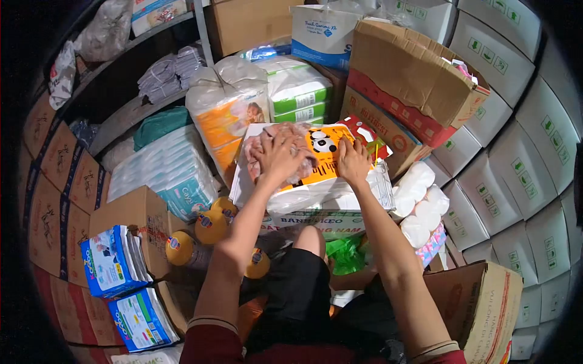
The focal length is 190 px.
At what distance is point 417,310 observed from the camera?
0.613 ft

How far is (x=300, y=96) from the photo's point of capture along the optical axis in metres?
0.715

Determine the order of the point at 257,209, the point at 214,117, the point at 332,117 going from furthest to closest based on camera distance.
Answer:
the point at 332,117 > the point at 214,117 > the point at 257,209

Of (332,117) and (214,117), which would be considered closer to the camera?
(214,117)

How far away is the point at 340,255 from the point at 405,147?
1.859 feet

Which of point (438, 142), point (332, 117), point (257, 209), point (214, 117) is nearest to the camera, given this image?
point (257, 209)

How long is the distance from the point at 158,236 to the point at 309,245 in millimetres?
624

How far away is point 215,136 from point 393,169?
717 mm

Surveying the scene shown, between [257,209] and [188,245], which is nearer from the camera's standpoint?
[257,209]

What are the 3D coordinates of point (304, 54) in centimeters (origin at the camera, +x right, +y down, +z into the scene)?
(0.1, -64.3, 76.7)

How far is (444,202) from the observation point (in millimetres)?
603

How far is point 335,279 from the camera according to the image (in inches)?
31.70

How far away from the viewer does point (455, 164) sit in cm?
78.7

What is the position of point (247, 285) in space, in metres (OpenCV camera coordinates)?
(-0.256, 0.456, 0.720)

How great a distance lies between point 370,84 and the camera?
22.31 inches

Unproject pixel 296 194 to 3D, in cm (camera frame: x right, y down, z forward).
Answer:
(-1.9, 2.5, 43.7)

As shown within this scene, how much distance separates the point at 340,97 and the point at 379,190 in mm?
499

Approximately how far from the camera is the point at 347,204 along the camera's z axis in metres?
0.527

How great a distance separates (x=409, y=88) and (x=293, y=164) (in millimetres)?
414

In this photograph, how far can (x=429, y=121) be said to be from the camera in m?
0.463

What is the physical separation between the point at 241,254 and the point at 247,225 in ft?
0.184

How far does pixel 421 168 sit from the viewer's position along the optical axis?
67.5 centimetres

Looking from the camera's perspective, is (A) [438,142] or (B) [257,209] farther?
(A) [438,142]
